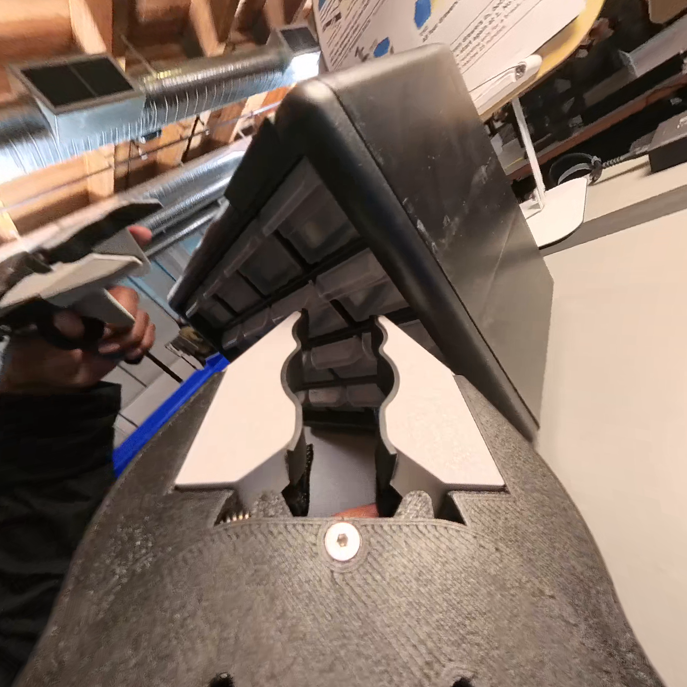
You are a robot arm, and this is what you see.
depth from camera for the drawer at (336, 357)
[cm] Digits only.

21.4

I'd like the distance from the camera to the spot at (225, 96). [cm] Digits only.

306.0

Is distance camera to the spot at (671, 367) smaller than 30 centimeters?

yes

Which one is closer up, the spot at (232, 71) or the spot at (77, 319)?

spot at (77, 319)

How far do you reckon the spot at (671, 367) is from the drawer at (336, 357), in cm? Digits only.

19.5

